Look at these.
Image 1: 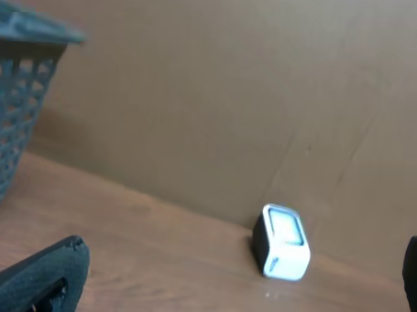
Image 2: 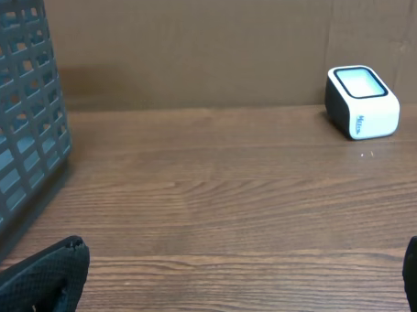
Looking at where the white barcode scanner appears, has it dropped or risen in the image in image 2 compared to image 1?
Risen.
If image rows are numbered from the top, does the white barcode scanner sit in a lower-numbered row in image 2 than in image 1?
Yes.
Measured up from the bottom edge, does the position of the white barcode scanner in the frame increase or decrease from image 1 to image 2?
Increase.
